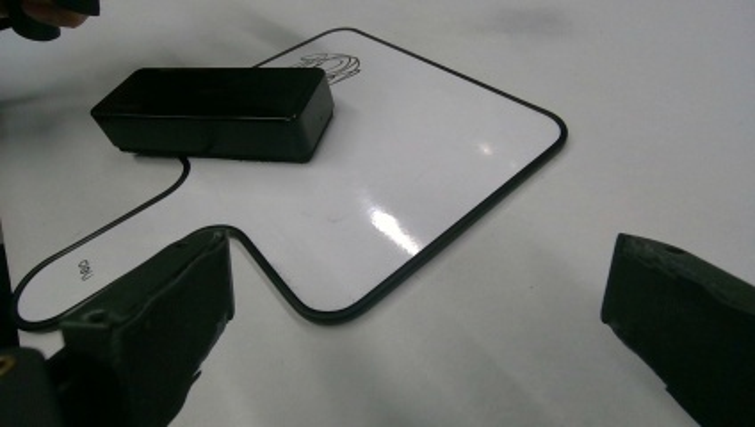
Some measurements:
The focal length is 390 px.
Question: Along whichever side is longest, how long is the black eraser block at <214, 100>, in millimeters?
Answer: That's around 130 mm.

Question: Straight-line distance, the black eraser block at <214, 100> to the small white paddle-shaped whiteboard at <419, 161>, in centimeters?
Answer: Around 11.0 cm.

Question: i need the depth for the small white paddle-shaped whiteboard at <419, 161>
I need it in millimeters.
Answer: Roughly 194 mm from the viewpoint.

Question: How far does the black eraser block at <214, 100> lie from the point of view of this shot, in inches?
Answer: 7.8 in or so.

